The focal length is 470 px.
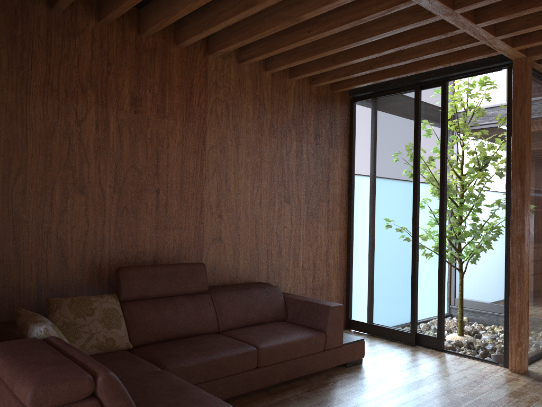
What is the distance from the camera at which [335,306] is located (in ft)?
10.9

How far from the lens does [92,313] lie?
2.62 m

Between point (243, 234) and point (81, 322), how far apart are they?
1.50 meters

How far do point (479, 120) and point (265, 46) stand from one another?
3469 millimetres

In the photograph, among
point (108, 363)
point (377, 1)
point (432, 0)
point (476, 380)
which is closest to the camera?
point (108, 363)

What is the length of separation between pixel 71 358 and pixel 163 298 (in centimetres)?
123

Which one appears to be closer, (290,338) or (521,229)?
(290,338)

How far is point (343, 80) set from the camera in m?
4.38

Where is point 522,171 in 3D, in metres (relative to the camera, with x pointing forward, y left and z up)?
(3.42, -1.78, 0.25)

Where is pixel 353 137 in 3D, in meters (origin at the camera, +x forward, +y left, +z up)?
(4.63, -0.74, 0.68)

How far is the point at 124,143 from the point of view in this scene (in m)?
3.09

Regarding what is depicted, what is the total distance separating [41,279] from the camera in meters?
2.75

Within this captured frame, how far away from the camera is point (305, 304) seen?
346cm

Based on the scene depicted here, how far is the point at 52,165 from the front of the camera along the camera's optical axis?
279 cm

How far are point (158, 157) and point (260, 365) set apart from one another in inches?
61.1

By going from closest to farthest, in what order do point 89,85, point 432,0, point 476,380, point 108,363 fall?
point 108,363 < point 432,0 < point 89,85 < point 476,380

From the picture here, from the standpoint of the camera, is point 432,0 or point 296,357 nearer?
point 432,0

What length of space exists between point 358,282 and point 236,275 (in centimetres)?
139

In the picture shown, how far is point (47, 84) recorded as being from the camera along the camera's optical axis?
9.10 ft

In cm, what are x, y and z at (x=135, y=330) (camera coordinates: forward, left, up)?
(276, 84, -73)

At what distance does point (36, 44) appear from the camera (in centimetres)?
274

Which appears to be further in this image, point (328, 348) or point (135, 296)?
point (328, 348)

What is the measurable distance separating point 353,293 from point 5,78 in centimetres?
336
